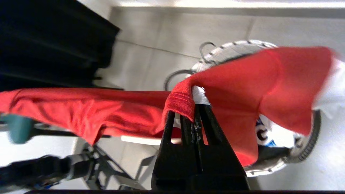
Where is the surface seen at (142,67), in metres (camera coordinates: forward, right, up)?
(1.265, -0.231, 0.218)

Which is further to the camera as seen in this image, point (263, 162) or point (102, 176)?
point (102, 176)

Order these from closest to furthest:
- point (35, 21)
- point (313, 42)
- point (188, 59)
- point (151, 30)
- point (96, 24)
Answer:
point (35, 21) → point (96, 24) → point (313, 42) → point (188, 59) → point (151, 30)

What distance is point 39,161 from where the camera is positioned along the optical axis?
0.56 m

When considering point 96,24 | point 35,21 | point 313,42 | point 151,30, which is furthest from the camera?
point 151,30

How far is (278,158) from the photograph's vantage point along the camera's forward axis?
0.40 m

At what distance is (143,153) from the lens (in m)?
1.18

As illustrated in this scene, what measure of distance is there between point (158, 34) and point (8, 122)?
3.516ft

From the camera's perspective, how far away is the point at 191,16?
3.334 feet

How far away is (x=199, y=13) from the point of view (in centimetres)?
96.4

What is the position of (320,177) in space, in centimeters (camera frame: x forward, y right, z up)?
(59.1, 50.4, -27.4)

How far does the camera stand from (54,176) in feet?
1.87

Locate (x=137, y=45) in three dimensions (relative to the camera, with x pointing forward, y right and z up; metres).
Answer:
(1.328, -0.280, 0.399)

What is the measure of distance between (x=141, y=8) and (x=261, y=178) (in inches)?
50.78

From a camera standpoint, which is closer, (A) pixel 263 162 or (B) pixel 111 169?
(A) pixel 263 162

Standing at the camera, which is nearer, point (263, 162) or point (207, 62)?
point (263, 162)

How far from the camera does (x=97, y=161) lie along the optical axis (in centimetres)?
65.6

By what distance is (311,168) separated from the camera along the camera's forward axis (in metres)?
0.61

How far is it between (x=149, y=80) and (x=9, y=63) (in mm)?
815

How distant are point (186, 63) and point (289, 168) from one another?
0.69 m

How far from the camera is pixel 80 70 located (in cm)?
54.7

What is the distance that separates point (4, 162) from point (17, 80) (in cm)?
137.5

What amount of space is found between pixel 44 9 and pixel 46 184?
1.737 feet
